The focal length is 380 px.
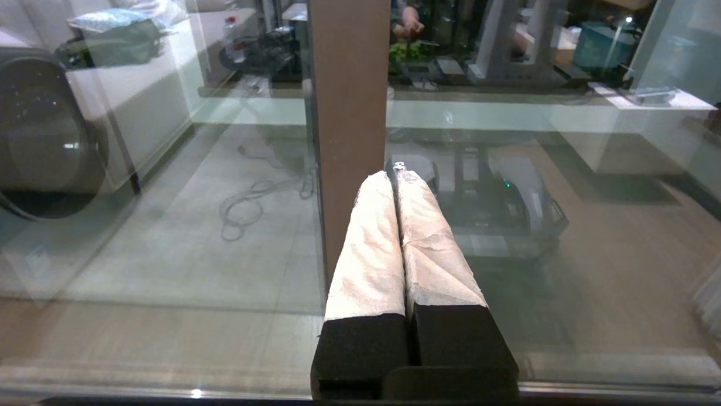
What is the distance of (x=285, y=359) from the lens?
103.6 cm

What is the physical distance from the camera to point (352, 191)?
1.530 feet

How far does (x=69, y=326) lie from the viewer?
111.0cm

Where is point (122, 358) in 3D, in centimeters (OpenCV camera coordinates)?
(-67.4, 44.0, 105.1)

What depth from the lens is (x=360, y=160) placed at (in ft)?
1.438

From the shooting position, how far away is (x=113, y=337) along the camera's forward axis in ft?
3.620

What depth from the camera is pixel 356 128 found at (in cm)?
41.3

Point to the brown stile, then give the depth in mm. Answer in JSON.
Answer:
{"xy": [349, 94], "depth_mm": 390}

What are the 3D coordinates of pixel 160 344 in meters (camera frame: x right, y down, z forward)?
(-0.584, 0.412, 1.083)

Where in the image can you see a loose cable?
(259, 194)

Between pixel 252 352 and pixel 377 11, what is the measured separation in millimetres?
984

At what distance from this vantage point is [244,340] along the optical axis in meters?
1.086

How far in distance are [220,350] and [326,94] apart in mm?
931

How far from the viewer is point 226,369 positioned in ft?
3.341
